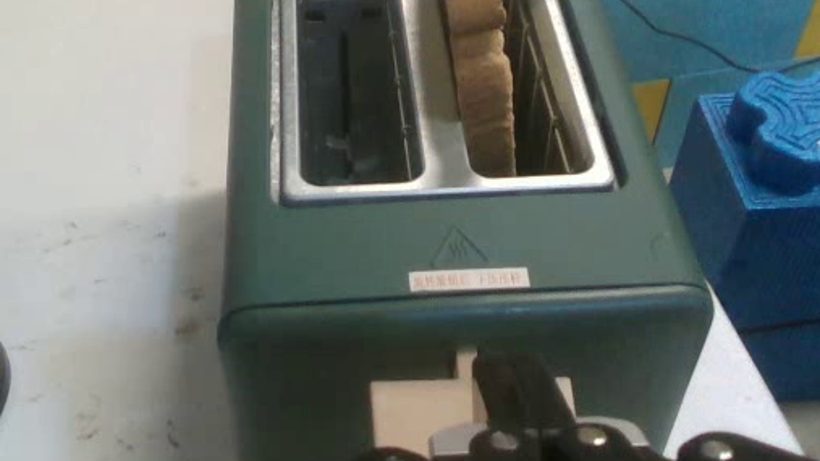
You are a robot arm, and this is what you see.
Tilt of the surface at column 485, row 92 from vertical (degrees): 16
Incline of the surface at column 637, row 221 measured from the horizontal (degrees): 2
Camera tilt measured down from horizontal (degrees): 46
